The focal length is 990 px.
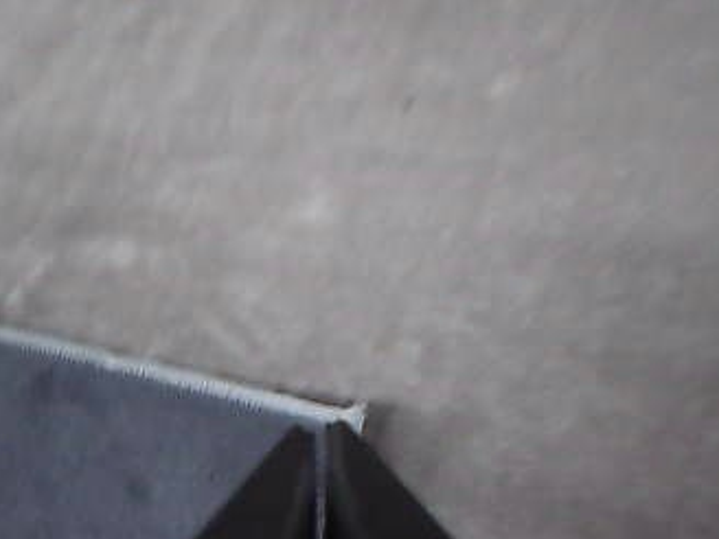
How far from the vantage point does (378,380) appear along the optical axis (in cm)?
34.1

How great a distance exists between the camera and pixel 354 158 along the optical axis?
39.6 centimetres

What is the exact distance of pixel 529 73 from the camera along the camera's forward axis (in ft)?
1.264

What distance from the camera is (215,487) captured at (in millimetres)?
341

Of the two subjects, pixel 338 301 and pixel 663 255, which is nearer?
pixel 663 255

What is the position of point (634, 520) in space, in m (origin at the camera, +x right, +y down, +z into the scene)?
(0.078, 0.071, 0.290)

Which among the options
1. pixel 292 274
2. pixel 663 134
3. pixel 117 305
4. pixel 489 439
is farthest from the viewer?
pixel 117 305

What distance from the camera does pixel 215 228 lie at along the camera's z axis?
0.403m

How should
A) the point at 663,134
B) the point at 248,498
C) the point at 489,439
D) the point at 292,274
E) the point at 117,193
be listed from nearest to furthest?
1. the point at 248,498
2. the point at 489,439
3. the point at 663,134
4. the point at 292,274
5. the point at 117,193

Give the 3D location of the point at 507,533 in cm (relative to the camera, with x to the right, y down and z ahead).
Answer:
(4.3, 7.8, 30.0)

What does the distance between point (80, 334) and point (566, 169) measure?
0.203 m

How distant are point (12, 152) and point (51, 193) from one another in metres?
0.044

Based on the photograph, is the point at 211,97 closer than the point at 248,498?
No

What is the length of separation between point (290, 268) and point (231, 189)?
54 mm

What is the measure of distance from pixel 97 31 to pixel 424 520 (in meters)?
0.451

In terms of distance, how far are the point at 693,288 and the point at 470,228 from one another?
0.079m

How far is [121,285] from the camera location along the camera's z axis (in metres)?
0.407

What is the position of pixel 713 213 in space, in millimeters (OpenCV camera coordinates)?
(115, -18, 328)

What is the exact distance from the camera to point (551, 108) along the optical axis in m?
0.373

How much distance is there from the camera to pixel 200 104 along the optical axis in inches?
17.53

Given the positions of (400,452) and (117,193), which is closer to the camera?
(400,452)

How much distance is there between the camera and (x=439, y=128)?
388 mm

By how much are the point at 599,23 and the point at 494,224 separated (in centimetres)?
9.6
